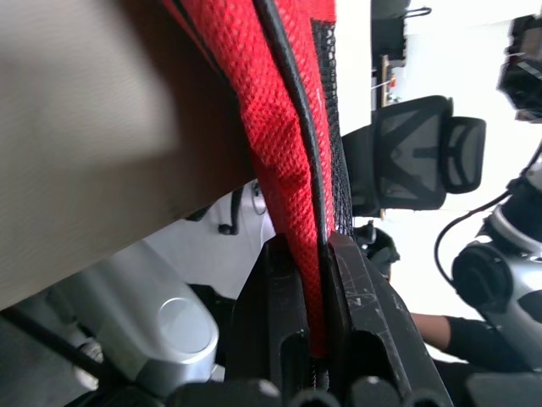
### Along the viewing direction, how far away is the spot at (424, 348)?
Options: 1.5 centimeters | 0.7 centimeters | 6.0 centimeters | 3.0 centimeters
6.0 centimeters

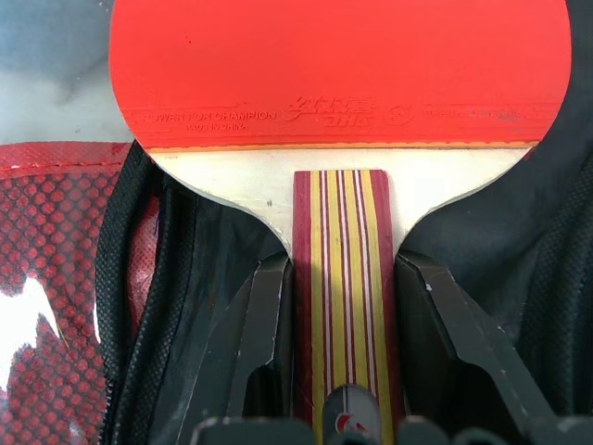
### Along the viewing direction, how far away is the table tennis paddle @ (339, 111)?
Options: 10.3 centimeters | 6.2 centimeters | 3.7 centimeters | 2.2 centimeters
10.3 centimeters

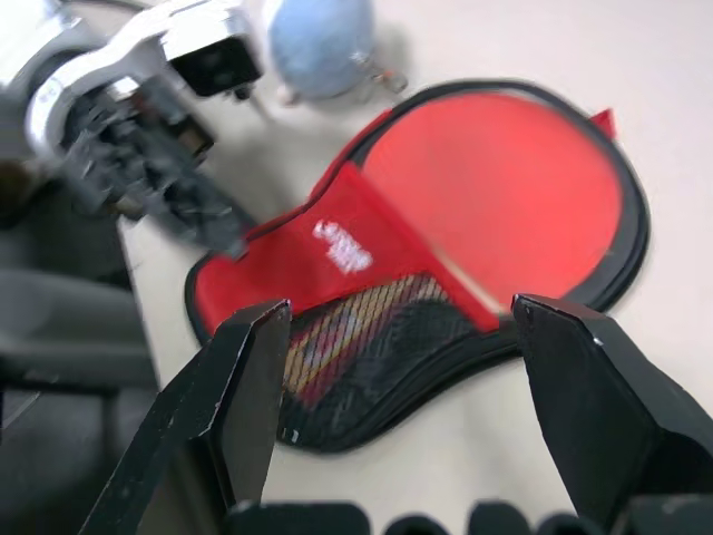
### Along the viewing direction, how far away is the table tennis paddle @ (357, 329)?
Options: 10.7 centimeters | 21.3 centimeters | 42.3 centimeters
21.3 centimeters

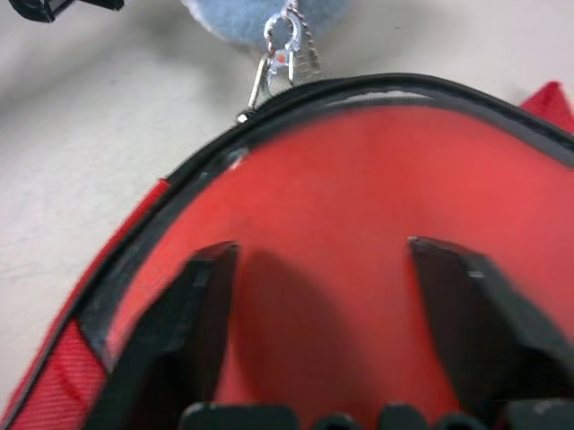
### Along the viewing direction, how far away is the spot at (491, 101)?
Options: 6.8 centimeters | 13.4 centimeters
13.4 centimeters

